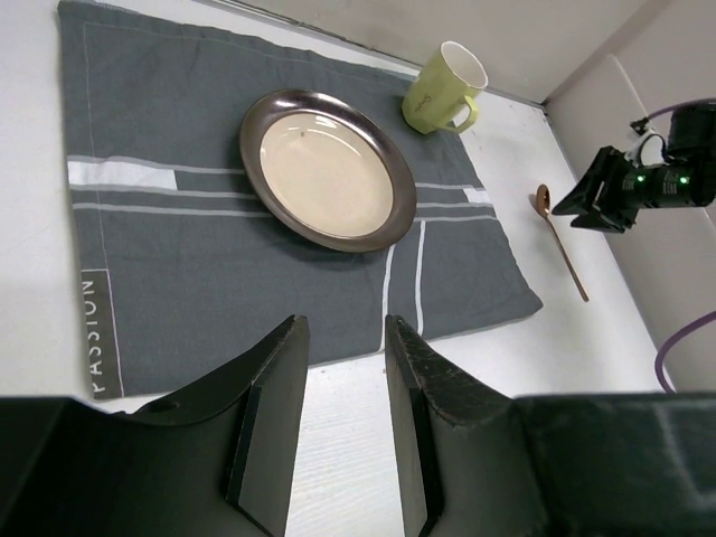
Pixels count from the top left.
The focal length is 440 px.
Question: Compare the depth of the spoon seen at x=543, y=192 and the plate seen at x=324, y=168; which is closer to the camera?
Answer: the plate

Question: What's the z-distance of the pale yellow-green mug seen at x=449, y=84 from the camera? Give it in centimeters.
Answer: 57.6 cm

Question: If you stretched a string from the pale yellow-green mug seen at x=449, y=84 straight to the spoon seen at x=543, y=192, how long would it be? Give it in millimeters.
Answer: 280 mm

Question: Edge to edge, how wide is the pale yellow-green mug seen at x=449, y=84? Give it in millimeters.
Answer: 100 mm

